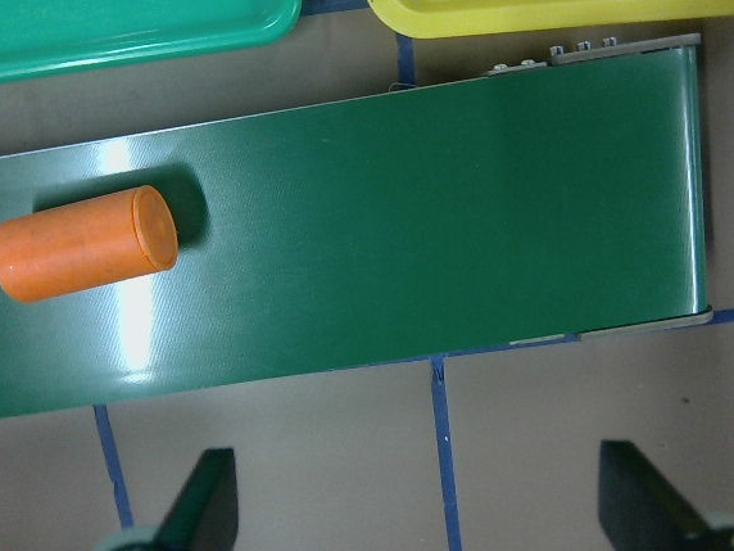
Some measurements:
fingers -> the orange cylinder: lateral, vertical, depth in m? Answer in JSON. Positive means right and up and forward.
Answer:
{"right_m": -0.142, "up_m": 0.048, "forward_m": 0.147}
